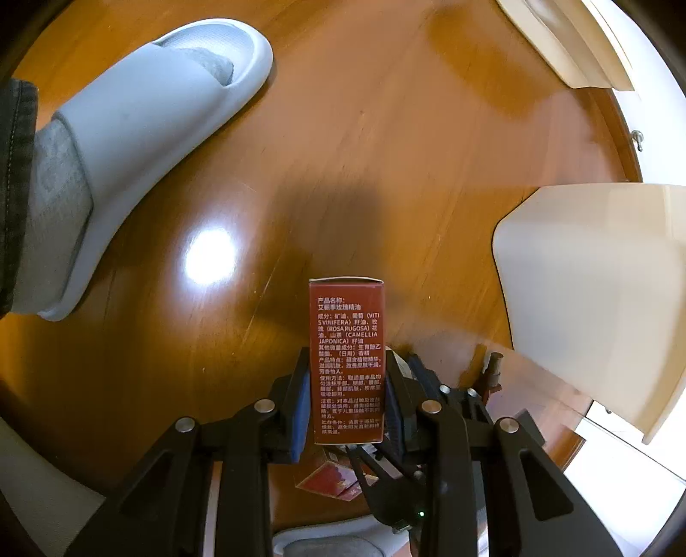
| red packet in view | Yes. |
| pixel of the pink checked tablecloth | No pink checked tablecloth in this image. |
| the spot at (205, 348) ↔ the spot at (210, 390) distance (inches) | 1.7 |
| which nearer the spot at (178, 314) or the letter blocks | Not visible. |
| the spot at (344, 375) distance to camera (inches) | 3.8 |
